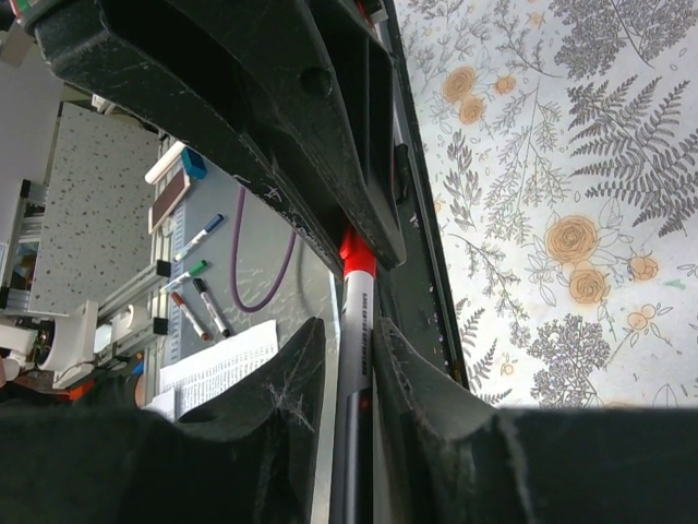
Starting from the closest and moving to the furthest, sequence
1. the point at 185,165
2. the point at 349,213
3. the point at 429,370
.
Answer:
the point at 429,370 < the point at 349,213 < the point at 185,165

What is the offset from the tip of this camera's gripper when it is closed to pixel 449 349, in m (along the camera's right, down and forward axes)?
(0.092, 0.060, 0.278)

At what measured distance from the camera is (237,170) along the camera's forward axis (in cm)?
14.6

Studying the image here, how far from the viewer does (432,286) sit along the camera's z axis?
45.5 cm

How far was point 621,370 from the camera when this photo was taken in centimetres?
33.0

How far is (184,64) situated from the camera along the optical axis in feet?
0.381

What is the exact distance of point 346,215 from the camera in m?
0.165

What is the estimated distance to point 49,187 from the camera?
211.0cm

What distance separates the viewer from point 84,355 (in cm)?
91.1

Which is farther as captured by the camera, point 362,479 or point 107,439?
point 362,479

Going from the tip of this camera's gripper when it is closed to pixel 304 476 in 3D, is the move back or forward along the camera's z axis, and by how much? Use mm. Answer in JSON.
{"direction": "back", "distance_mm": 56}

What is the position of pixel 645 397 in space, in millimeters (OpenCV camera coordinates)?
(201, 92, 316)

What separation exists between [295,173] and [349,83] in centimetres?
3.6

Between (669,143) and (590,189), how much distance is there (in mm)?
60

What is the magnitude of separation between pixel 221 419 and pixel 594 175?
0.386m

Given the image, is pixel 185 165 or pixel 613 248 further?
pixel 185 165

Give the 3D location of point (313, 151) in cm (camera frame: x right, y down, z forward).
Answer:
(-1.0, -3.2, 13.8)

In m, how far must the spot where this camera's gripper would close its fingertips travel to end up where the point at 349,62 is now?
0.086

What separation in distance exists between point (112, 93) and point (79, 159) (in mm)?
2521

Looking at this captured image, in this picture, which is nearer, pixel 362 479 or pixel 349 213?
pixel 362 479

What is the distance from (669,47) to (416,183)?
240 mm

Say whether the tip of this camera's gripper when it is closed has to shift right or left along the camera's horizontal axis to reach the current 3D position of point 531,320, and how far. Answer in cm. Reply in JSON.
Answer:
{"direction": "right", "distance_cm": 14.9}

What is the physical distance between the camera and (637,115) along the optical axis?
1.200 ft

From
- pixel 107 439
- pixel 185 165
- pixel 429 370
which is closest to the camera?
pixel 107 439

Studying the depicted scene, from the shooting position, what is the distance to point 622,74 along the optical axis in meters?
0.381

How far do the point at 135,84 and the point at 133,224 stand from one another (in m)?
2.404

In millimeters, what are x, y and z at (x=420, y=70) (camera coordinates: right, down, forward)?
(82, -219, 540)
